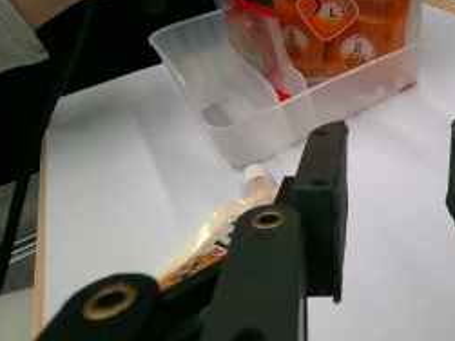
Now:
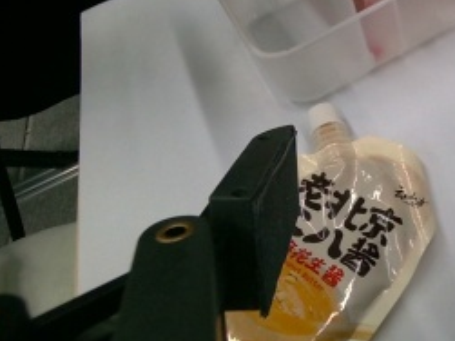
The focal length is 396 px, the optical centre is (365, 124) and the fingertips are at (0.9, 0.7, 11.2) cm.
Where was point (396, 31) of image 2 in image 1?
[309, 115]
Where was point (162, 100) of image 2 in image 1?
[124, 168]
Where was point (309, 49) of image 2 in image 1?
[247, 125]
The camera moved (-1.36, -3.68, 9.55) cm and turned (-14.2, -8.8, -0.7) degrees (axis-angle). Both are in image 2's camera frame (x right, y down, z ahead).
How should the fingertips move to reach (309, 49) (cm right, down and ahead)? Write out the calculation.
Same point in image 1: (247, 125)
Lens distortion: small
Corrected for the turn = (247, 125) rotated by (14.2, 8.8, 0.7) degrees = (309, 25)
Disparity in y = 25 − 49 = -24 px
Pixels from centre = 25 − 124 = -99 px
Depth = (focal length × move down − pixels from centre × move ahead) ÷ disparity = (396 × (-3.68) − (-99) × 9.55) ÷ (-24) = (-1457.28 − (-945.45)) ÷ (-24) = -511.83 ÷ (-24) = 21.3 cm
Right of the camera = (x − centre x) × depth ÷ focal length = (309 − 365) × 21.3 ÷ 396 = -3.0 cm
Down from the camera = (y − centre y) × depth ÷ focal length = (49 − 124) × 21.3 ÷ 396 = -4.0 cm
From the fingertips = (right, down, depth) − fingertips = (-3.0, -4.0, 21.3) − (0.9, 0.7, 11.2) = (-3.9, -4.7, 10.1) cm
Is that point where the fingertips would close? no
